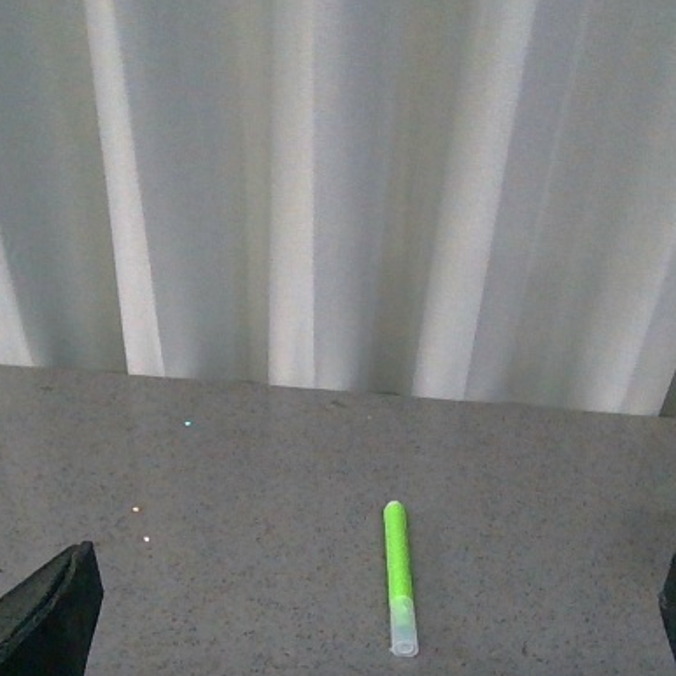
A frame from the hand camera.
The three-part move needed to put the fingertips on the green marker is 1.9 inches right, 9.7 inches down and 9.2 inches forward.
